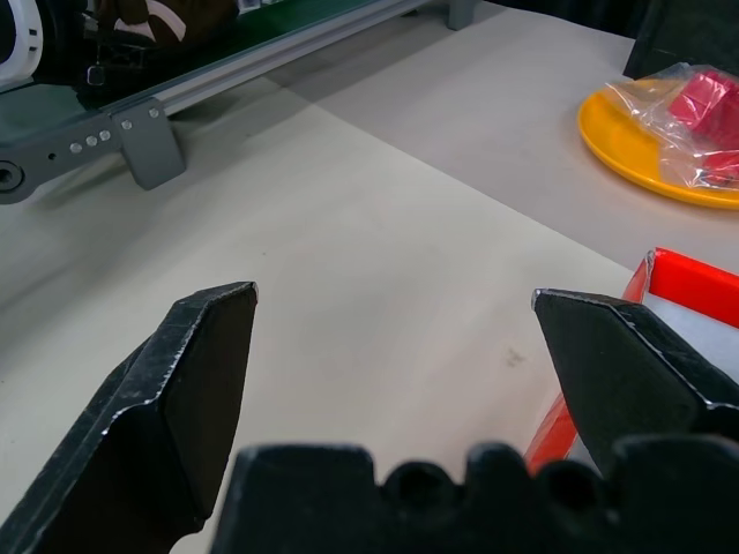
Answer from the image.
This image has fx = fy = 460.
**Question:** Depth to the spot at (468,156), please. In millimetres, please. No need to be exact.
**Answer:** 410 millimetres

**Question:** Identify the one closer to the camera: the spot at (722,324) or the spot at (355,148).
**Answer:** the spot at (722,324)

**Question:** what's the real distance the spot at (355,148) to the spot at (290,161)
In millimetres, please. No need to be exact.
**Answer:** 62 millimetres

